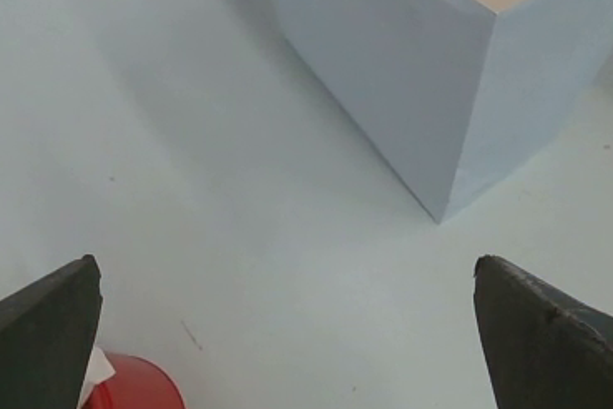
Please estimate the fingertips' distance from the bag at (436,24). Answer in cm. No need to be exact. Just the number.

15

